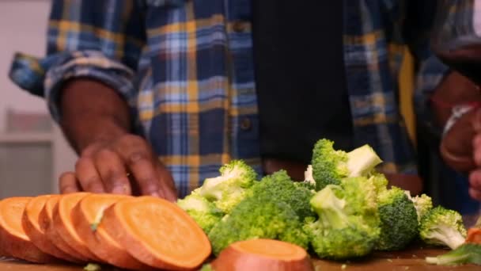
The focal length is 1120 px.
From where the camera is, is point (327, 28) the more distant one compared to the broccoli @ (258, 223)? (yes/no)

yes

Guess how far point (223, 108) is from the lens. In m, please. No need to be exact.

I'd say 1.17 m.

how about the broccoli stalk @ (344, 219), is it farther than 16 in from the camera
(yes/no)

yes

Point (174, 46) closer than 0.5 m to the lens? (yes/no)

no

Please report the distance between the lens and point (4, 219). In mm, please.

Looks like 866 mm.

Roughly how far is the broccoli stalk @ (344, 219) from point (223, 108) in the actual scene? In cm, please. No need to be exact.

37 cm or so.

